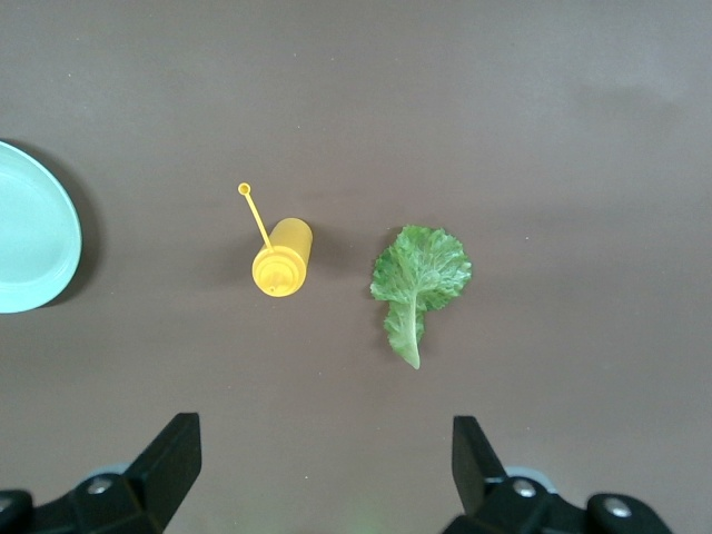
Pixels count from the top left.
[request] Is the lettuce the wrong answer to 'which is more to the right in this image, the lettuce or the yellow squeeze bottle near (280, 261)?'
[reply] no
[request] Turned a quarter turn clockwise, would the lettuce sit above the yellow squeeze bottle near (280, 261) in the picture?
[reply] no
